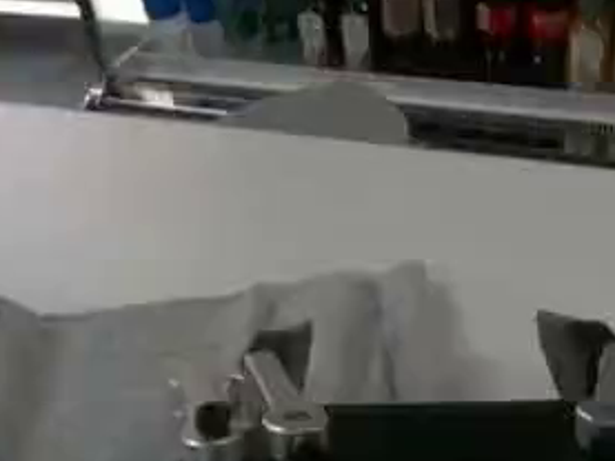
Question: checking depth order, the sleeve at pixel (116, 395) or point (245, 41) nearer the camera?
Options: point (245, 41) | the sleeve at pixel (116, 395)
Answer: the sleeve at pixel (116, 395)

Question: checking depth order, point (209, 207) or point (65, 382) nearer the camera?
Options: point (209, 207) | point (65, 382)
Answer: point (65, 382)

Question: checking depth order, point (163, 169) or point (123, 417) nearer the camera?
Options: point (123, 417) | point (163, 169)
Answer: point (123, 417)

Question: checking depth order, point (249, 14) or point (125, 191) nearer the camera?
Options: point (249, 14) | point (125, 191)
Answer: point (125, 191)

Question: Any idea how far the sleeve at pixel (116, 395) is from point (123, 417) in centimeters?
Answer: 1 centimeter.

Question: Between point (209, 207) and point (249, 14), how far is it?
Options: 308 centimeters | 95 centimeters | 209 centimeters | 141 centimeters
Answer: 95 centimeters

